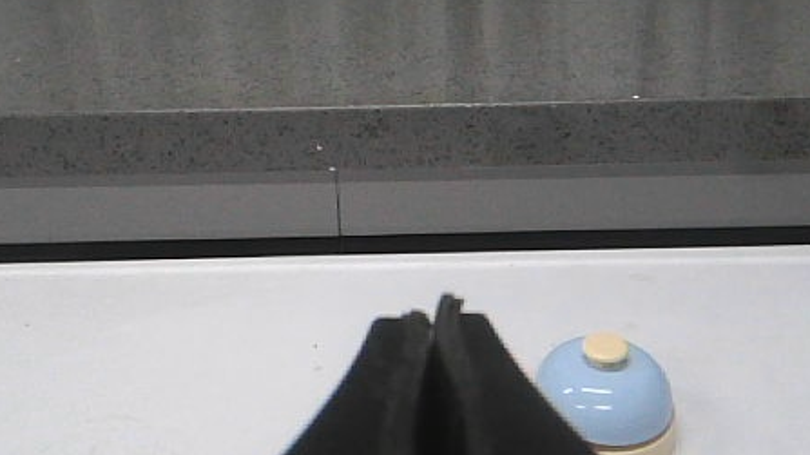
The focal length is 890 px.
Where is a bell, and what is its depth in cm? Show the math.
Position in the image: (611, 399)
Opposite edges: (566, 342), (669, 453)
Apparent span = √((669 − 566)² + (453 − 342)²) = 151 px
Real span ≈ 6.2 cm
Depth = focal length × real span / apparent span = 890 × 6.2 / 151 = 36.5 cm
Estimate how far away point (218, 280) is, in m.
0.523
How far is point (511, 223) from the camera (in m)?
0.551
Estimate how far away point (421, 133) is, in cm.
51.1
